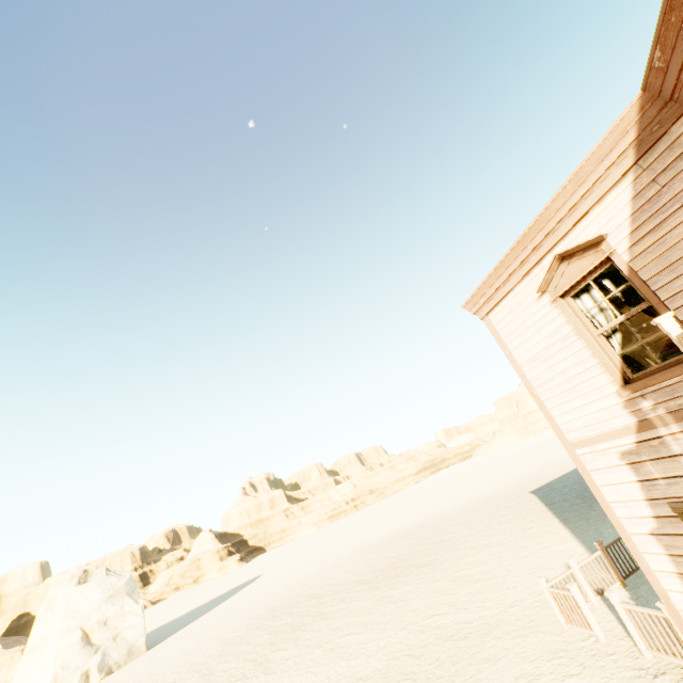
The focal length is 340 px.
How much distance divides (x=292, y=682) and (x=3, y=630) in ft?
379

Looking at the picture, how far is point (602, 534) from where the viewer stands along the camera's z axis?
11953 millimetres

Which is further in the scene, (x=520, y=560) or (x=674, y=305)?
(x=520, y=560)

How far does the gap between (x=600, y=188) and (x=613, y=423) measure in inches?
142

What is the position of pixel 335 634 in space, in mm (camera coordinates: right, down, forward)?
(-227, 11339, 13219)

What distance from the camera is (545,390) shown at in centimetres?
654

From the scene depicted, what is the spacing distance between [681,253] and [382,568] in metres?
21.8

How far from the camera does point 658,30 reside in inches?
130

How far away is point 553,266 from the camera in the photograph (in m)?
5.65

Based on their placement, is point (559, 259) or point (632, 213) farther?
point (559, 259)

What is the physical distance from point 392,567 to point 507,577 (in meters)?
9.63

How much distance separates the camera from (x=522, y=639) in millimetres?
8039

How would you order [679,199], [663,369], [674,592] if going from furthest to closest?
[674,592] > [663,369] > [679,199]

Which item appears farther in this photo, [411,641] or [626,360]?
[411,641]

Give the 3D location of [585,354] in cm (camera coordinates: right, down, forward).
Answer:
(402, 22, 563)

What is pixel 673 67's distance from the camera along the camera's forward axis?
11.6 ft

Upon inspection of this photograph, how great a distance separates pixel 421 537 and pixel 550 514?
10450 mm

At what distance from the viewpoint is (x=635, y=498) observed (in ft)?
17.9

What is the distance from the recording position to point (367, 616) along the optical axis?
13.7m

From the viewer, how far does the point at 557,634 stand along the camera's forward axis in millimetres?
7695

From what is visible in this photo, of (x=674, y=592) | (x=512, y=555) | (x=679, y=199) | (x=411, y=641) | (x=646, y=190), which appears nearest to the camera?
(x=679, y=199)

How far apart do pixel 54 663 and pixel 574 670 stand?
102ft

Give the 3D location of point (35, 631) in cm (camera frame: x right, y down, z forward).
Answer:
(-2180, 2065, 2434)
